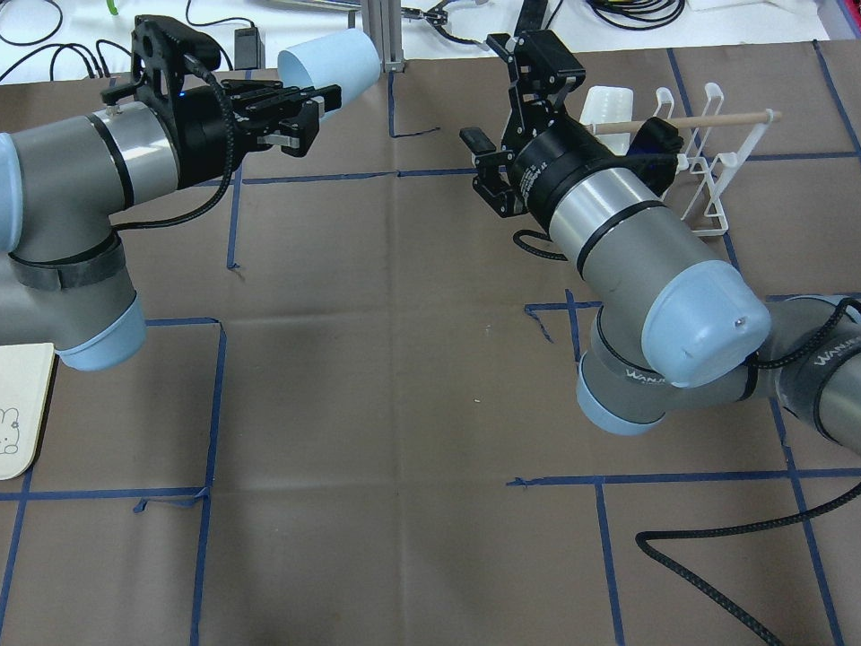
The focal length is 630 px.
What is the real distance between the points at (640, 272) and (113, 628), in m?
0.705
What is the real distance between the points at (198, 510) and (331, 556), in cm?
17.9
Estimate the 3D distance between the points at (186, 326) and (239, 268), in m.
0.114
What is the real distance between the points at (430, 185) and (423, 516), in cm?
49.5
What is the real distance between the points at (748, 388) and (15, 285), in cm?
57.3
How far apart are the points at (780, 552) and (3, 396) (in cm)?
101.2
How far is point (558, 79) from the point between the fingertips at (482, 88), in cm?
12.1
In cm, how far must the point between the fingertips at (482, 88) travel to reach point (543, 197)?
16.3
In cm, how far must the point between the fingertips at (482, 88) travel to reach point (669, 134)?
17.3
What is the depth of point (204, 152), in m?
0.505
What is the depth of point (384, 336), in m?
0.870
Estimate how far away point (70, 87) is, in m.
1.104
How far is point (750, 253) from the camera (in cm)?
89.7
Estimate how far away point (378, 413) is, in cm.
82.8
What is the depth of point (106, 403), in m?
0.856
